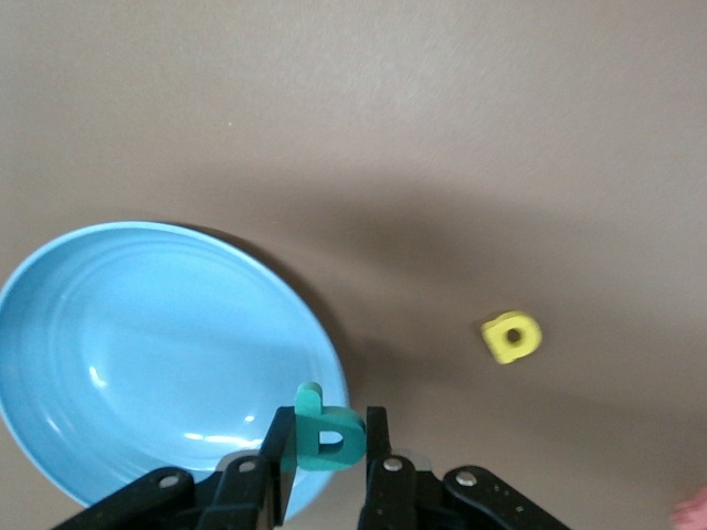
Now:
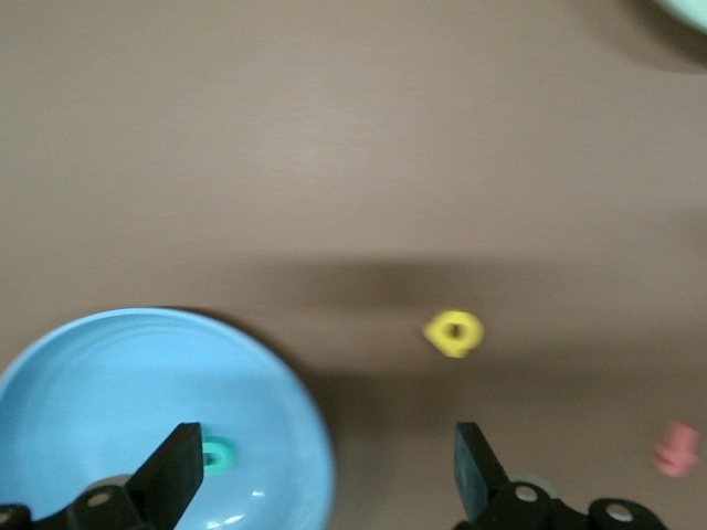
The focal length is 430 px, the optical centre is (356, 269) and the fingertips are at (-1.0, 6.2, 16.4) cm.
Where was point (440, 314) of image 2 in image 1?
[504, 314]
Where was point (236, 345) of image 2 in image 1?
[270, 289]
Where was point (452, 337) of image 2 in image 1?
[509, 342]
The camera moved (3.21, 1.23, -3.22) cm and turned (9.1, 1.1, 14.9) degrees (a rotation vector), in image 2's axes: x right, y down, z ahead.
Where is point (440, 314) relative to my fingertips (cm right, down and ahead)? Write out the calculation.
Same point in image 1: (504, 314)
Lens distortion: small
Without the rotation = (504, 314) rotated by (-9.1, -1.1, -14.9) degrees = (514, 344)
Shift in x = 514 - 440 = 74 px
Pixels from centre = 514 - 356 = 158 px
Depth = (focal length × move right - pixels from centre × move ahead) / shift = (430 × 3.21 - 158 × (-3.22)) / 74 = (1380.3 - (-508.76)) / 74 = 1889.06 / 74 = 25.5 cm
Right of the camera = (x - centre x) × depth / focal length = (440 - 356) × 25.5 / 430 = 5.0 cm
Down from the camera = (y - centre y) × depth / focal length = (314 - 269) × 25.5 / 430 = 2.7 cm
Offset = (right, down, depth) - fingertips = (5.0, 2.7, 25.5) - (-1.0, 6.2, 16.4) = (6.0, -3.5, 9.1) cm
Between the fingers? no
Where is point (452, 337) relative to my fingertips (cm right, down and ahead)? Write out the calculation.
Same point in image 1: (509, 342)
Lens distortion: small
Without the rotation = (509, 342) rotated by (-9.1, -1.1, -14.9) degrees = (528, 371)
Shift in x = 528 - 452 = 76 px
Pixels from centre = 528 - 356 = 172 px
Depth = (focal length × move right - pixels from centre × move ahead) / shift = (430 × 3.21 - 172 × (-3.22)) / 76 = (1380.3 - (-553.84)) / 76 = 1934.14 / 76 = 25.4 cm
Right of the camera = (x - centre x) × depth / focal length = (452 - 356) × 25.4 / 430 = 5.7 cm
Down from the camera = (y - centre y) × depth / focal length = (337 - 269) × 25.4 / 430 = 4.0 cm
Offset = (right, down, depth) - fingertips = (5.7, 4.0, 25.4) - (-1.0, 6.2, 16.4) = (6.7, -2.2, 9.0) cm
Between the fingers? no
